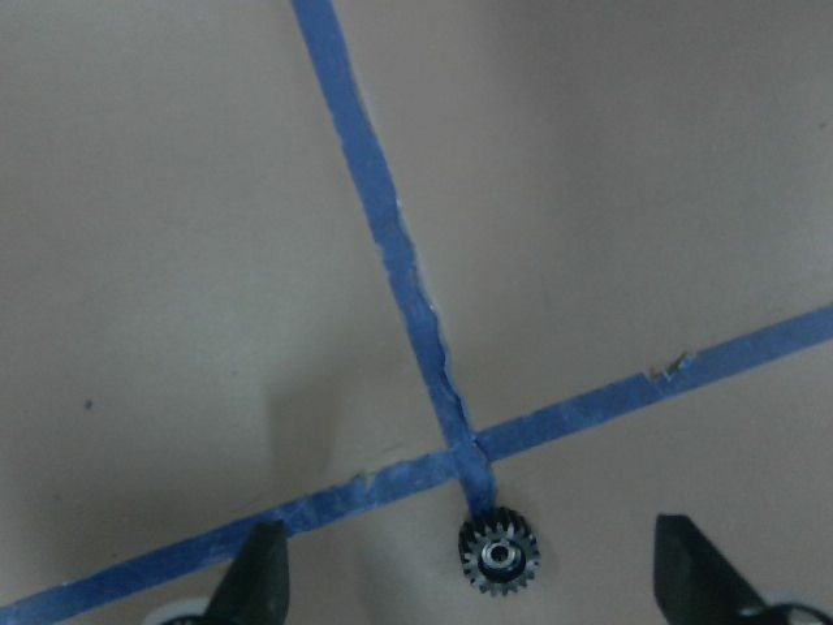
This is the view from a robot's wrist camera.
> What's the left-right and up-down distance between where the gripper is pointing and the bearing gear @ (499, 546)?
Right 1.0 cm / down 0.8 cm
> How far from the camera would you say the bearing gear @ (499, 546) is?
16.8 cm
